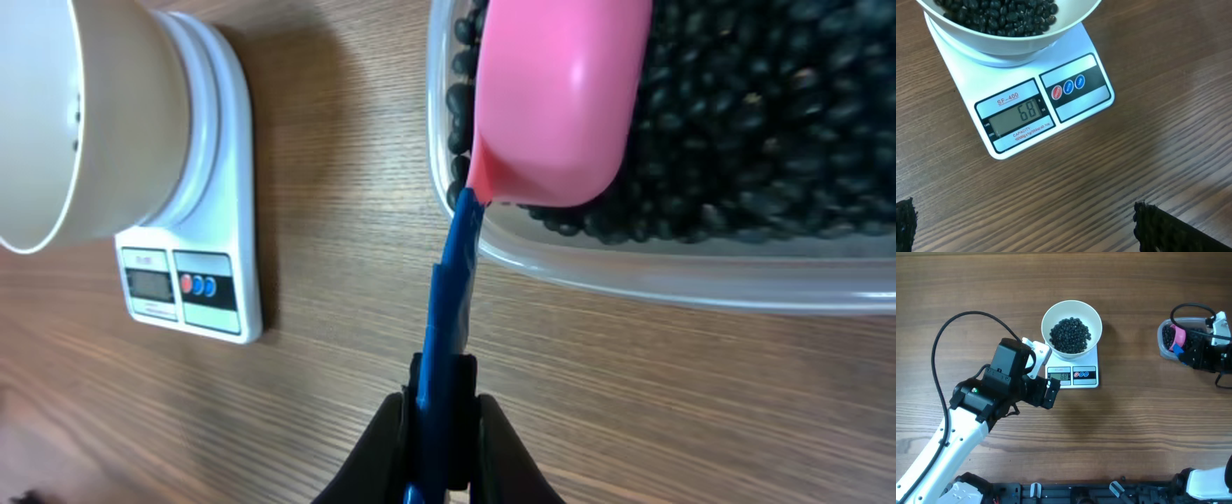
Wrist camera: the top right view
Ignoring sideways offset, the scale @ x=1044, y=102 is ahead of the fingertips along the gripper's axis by 16 centimeters.
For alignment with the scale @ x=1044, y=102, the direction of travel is right.
